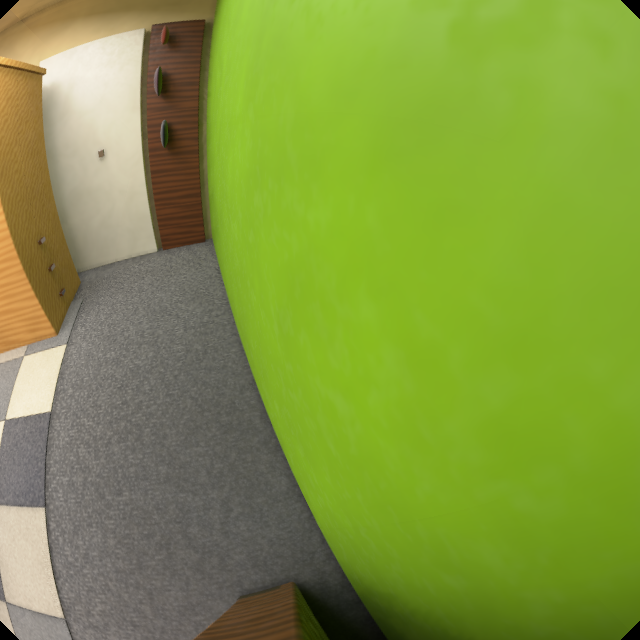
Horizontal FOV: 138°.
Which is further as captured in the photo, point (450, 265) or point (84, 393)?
point (84, 393)

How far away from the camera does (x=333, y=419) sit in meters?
0.363

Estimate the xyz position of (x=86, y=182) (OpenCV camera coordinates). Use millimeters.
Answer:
(-1929, -1136, 1365)

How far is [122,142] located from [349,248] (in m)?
2.361

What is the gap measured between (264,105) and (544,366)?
510 mm

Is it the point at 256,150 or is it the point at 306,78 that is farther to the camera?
the point at 256,150

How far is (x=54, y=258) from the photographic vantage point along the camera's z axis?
3.973 ft

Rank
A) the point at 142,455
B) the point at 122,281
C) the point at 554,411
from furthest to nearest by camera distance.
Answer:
the point at 122,281 > the point at 142,455 > the point at 554,411

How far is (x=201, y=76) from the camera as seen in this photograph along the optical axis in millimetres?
1326

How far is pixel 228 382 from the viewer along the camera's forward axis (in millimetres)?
1200

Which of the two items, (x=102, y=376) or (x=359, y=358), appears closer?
(x=359, y=358)

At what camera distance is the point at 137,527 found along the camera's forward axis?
1.997 ft

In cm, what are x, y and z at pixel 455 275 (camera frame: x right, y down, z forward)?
(7.6, -2.5, 13.4)

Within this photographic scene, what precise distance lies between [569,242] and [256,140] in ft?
1.726

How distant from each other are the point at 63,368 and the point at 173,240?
4.933 ft

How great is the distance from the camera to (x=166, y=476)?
31.64 inches

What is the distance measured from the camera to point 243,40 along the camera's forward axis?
389mm

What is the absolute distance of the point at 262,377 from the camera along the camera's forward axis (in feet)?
3.118

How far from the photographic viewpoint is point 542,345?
0.301 ft

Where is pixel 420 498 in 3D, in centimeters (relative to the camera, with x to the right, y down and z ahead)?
(9.5, 16.9, 19.9)

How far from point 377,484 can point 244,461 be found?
2.719 ft

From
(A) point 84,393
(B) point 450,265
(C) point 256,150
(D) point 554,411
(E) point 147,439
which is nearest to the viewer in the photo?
(D) point 554,411

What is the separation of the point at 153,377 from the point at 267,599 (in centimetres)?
111.9
